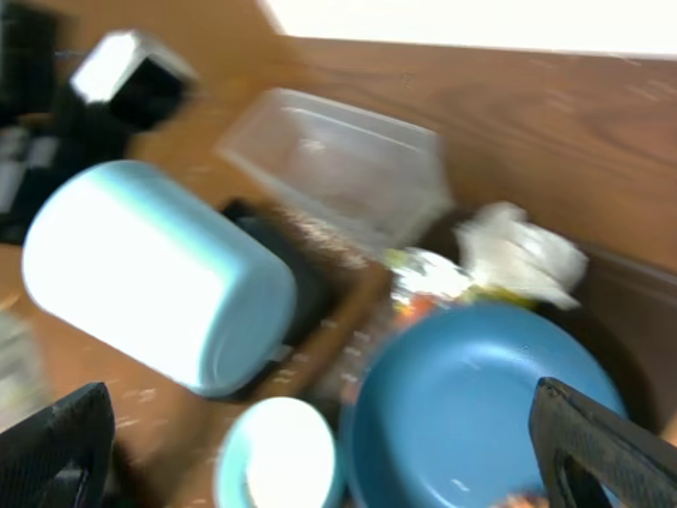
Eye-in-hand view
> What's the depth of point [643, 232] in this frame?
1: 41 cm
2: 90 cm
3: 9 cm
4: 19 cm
1
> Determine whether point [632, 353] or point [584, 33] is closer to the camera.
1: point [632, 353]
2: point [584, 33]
1
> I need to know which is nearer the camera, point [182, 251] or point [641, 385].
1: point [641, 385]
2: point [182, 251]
2
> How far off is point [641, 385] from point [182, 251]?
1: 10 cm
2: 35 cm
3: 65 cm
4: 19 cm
2
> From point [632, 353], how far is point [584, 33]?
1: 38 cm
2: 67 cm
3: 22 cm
1
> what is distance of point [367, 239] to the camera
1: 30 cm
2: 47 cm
2
